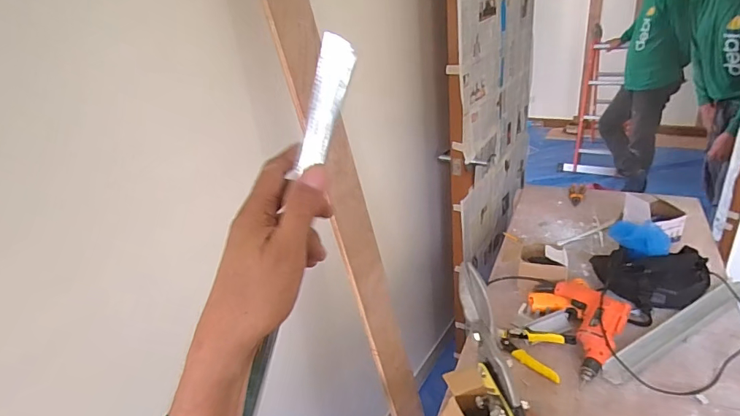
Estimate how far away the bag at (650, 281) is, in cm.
113.4
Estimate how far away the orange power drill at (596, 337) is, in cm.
102.2
